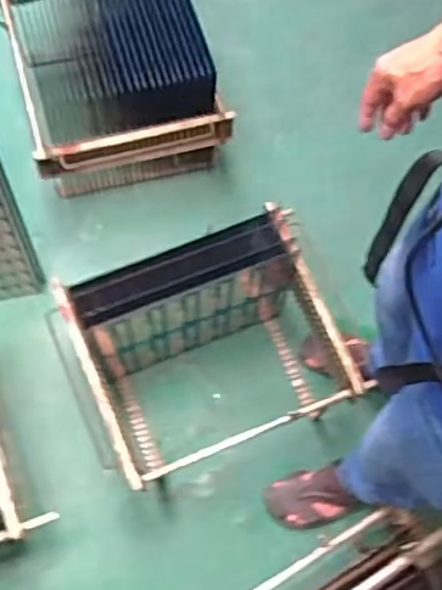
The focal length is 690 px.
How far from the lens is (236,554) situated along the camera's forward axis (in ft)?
4.455

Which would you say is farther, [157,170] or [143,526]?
[157,170]

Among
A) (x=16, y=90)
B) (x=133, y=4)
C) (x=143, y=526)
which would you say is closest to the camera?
(x=143, y=526)

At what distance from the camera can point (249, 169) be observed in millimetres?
1732

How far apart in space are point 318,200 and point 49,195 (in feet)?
2.113

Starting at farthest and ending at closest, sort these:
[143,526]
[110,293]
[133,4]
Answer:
[133,4] → [143,526] → [110,293]

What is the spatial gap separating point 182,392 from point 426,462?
81.0 cm

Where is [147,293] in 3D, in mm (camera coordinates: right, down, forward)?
(-128, -1, 1218)

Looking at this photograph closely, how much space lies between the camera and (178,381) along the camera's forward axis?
1.498 metres

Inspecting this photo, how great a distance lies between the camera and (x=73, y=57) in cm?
175.7

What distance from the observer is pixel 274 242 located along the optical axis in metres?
1.301

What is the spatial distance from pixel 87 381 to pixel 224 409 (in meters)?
0.355

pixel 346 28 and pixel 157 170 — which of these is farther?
pixel 346 28

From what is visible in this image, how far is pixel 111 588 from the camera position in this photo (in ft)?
4.304

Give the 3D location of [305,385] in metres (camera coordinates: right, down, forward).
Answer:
(0.180, 0.194, 1.480)

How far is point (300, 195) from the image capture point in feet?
5.628

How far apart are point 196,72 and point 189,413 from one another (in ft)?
2.266

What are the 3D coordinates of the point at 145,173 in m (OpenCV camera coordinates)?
(-0.182, -0.291, 1.691)

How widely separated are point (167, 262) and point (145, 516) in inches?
20.64

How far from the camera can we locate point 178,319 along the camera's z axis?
130.8 cm

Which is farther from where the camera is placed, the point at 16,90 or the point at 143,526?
the point at 16,90

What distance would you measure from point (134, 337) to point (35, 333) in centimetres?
32.5

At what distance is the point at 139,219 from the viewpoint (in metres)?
1.664
